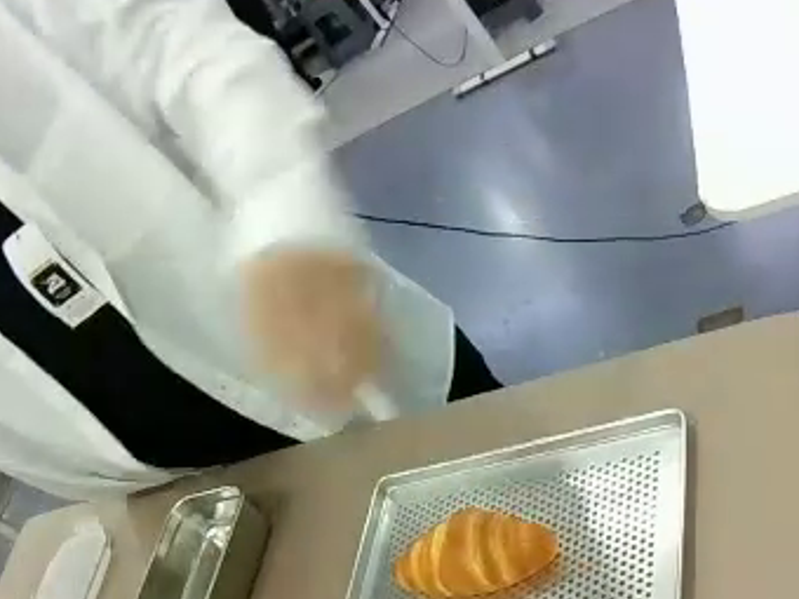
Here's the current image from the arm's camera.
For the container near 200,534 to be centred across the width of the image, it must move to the right.
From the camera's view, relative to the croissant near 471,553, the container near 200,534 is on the left.
